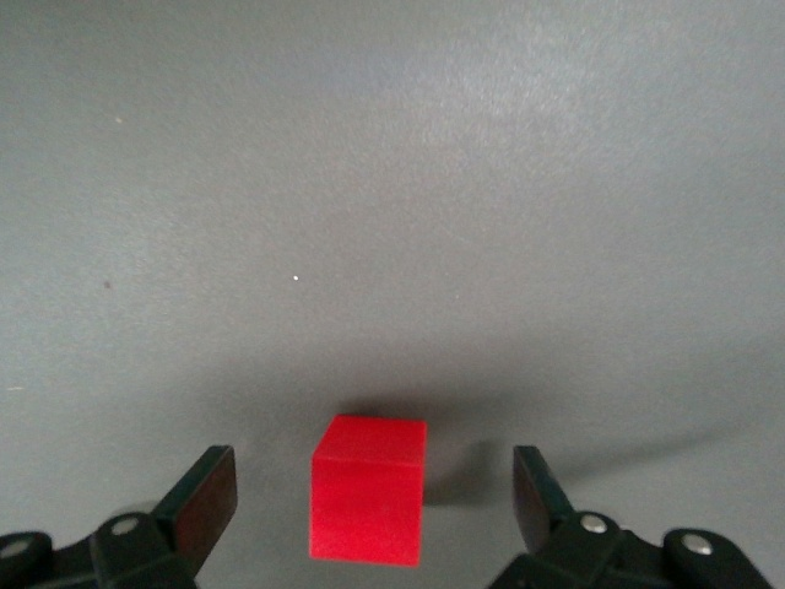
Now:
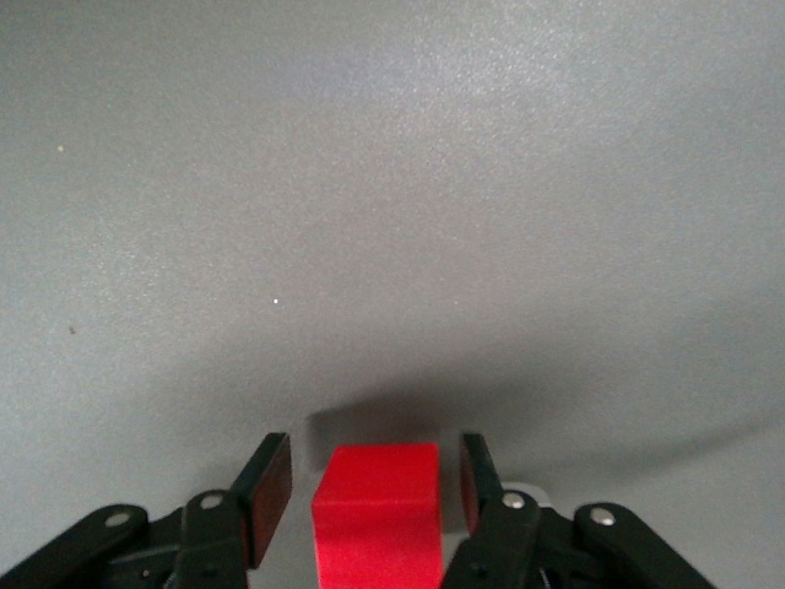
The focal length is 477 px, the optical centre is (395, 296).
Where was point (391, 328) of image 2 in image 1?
[397, 313]
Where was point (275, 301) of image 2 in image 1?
[295, 277]
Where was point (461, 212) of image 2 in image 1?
[471, 217]
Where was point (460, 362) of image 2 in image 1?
[455, 350]
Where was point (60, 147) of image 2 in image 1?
[118, 119]
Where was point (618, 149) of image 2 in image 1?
[615, 176]
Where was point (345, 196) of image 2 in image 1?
[369, 191]
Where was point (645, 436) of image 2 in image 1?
[613, 435]
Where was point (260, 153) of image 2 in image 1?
[297, 145]
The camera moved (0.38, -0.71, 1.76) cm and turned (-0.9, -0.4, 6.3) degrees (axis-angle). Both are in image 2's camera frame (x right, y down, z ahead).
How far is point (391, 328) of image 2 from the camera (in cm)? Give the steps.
Match in image 1: (397, 313)
Lens distortion: small
With the camera's turn undone = (397, 313) rotated by (0.9, 0.4, -6.3) degrees = (402, 305)
Disparity in y = 305 − 328 = -23 px
Pixels from centre = 305 − 296 = 9 px
Depth = (focal length × move down − pixels from centre × move ahead) ÷ disparity = (477 × (-0.71) − 9 × 1.76) ÷ (-23) = (-338.67 − 15.84) ÷ (-23) = -354.51 ÷ (-23) = 15.4 cm
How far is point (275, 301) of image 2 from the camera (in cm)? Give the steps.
Match in image 1: (295, 277)
Lens distortion: small
With the camera's turn undone = (295, 277) rotated by (0.9, 0.4, -6.3) degrees = (297, 280)
Disparity in x = 297 − 275 = 22 px
Pixels from centre = 297 − 395 = -98 px
Depth = (focal length × move right − pixels from centre × move ahead) ÷ disparity = (477 × 0.38 − (-98) × 1.76) ÷ 22 = (181.26 − (-172.48)) ÷ 22 = 353.74 ÷ 22 = 16.1 cm
